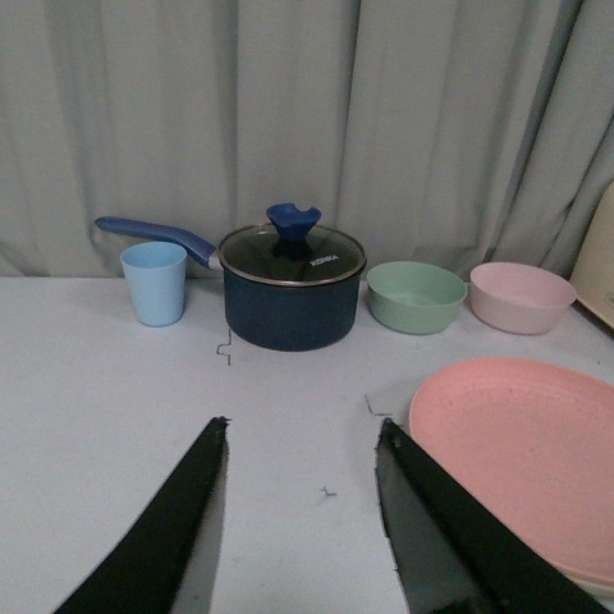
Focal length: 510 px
To line up with the pink plate @ (548, 444), the gripper must shift right.
The fingertips would draw even with the pink plate @ (548, 444) after a forward move of 9.7 inches.
Relative to where the jaws point in the wrist view, the pink plate @ (548, 444) is 9.8 inches down.
